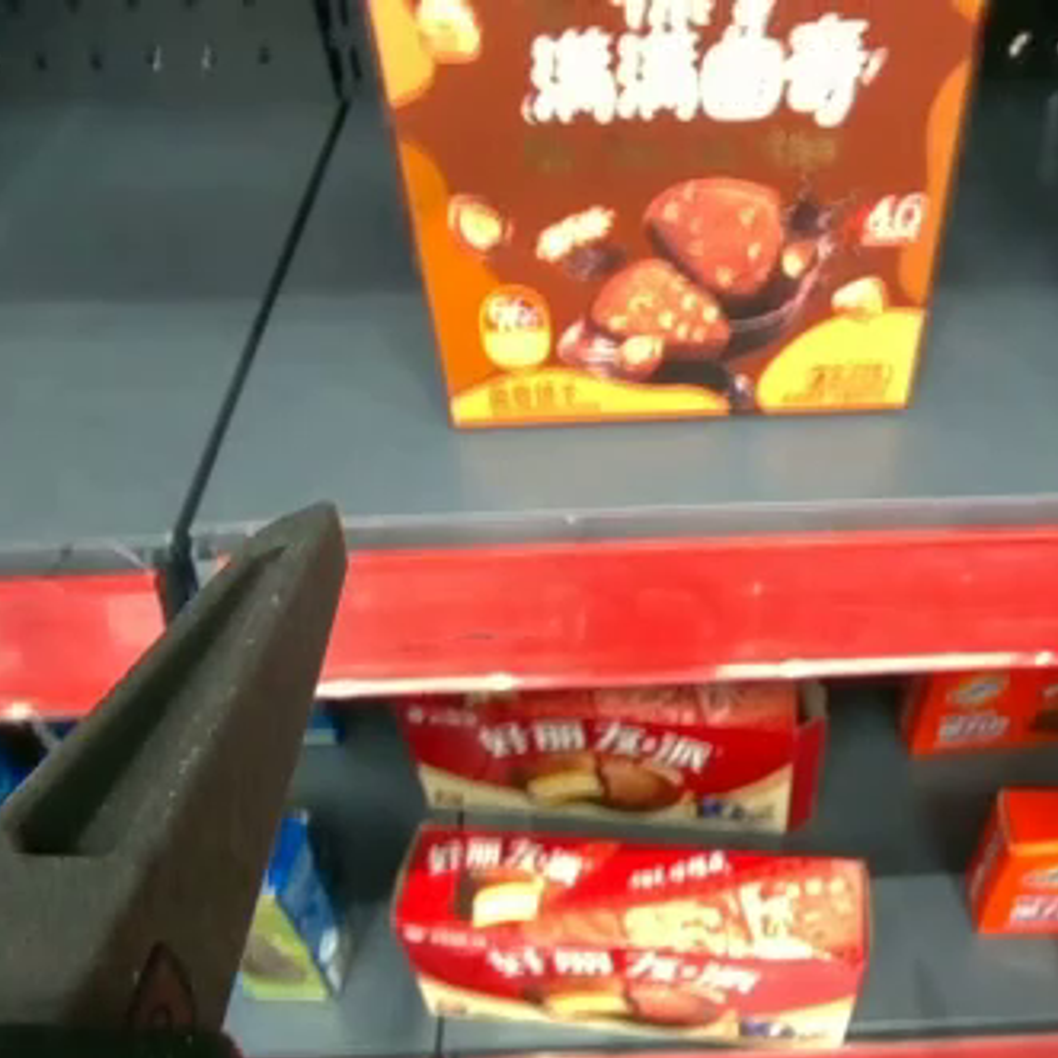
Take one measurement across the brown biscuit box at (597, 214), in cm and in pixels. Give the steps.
Physical span: about 13.4 cm
Endpoints: (410, 214), (944, 214)
Apparent span = 944 - 410 = 534 px
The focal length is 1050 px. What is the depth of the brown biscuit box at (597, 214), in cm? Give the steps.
Distance = focal length * physical span / apparent span = 1050 * 13.4 / 534 = 26.3 cm
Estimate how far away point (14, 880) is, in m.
0.072
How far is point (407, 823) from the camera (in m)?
0.681
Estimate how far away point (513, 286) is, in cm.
27.7
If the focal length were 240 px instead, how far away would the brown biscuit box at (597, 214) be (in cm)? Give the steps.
Distance = focal length * physical span / apparent span = 240 * 13.4 / 534 = 6.0 cm
